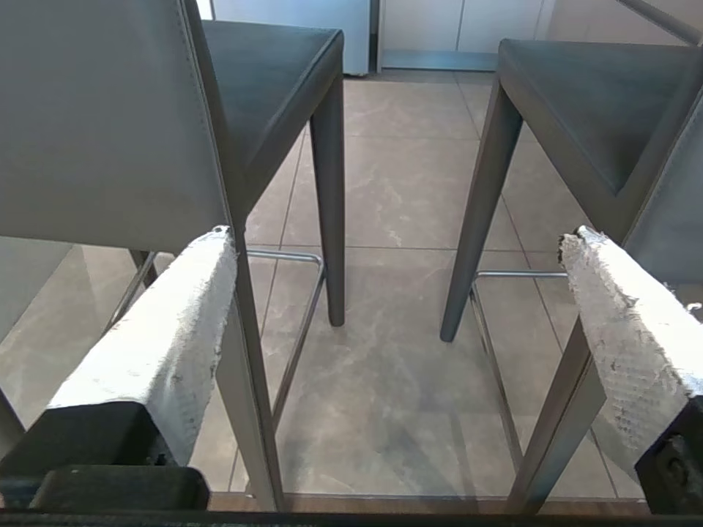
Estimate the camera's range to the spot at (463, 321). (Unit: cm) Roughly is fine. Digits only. 97
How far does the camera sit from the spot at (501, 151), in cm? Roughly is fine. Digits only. 65
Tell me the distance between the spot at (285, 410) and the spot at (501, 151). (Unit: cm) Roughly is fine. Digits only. 55
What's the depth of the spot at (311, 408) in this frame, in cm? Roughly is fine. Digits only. 82
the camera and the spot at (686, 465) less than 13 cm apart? yes
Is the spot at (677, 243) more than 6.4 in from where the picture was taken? yes
